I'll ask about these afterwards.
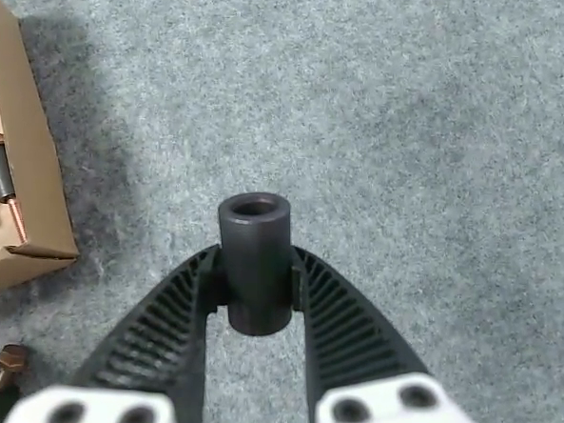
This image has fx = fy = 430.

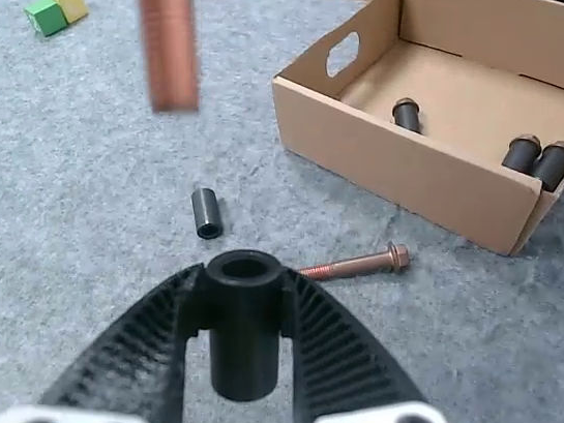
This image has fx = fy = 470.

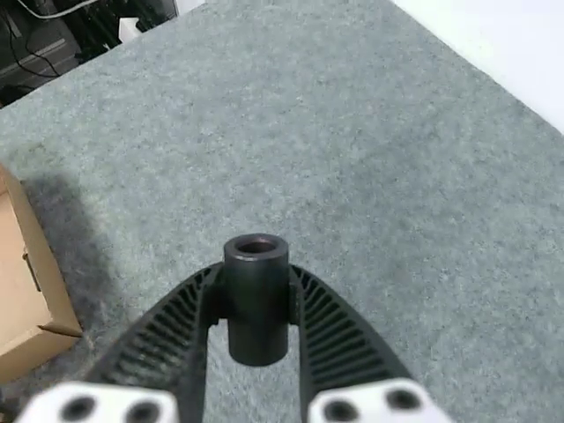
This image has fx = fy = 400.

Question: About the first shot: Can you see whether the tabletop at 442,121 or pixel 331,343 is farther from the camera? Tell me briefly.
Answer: The tabletop at 442,121 is deeper.

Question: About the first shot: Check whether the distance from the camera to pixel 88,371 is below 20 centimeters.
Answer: Yep

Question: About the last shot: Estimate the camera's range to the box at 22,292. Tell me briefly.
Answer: I'd estimate 35.2 centimeters.

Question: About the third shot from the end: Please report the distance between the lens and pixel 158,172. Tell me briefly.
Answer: Estimated at 27.8 centimeters.

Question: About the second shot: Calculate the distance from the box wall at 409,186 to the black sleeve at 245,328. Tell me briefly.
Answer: roughly 18.9 centimeters

